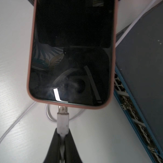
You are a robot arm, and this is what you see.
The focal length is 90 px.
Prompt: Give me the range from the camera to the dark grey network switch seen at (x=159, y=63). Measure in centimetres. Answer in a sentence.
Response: Looking through the camera, the dark grey network switch seen at (x=159, y=63) is about 20.0 cm away.

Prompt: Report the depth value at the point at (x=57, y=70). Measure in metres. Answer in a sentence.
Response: The range from the camera to the point at (x=57, y=70) is 0.075 m.

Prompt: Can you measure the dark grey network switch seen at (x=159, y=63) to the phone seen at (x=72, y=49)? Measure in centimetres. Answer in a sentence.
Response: The real-world distance between the dark grey network switch seen at (x=159, y=63) and the phone seen at (x=72, y=49) is approximately 19.1 cm.

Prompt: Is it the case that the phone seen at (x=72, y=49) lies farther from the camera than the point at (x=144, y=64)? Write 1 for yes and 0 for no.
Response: 0

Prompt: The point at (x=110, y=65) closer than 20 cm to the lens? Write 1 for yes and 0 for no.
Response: 1

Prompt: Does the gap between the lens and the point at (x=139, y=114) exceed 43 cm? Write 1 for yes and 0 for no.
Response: 0

